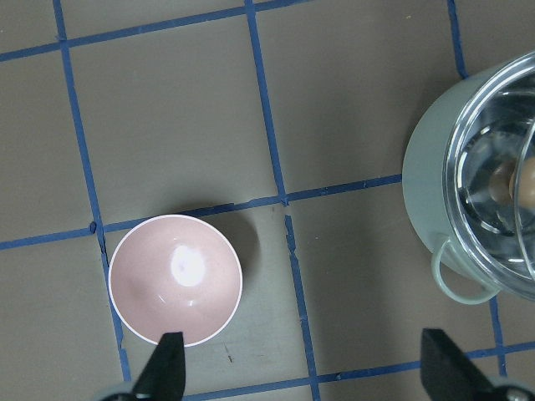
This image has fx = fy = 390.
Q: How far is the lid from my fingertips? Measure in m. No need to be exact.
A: 0.36 m
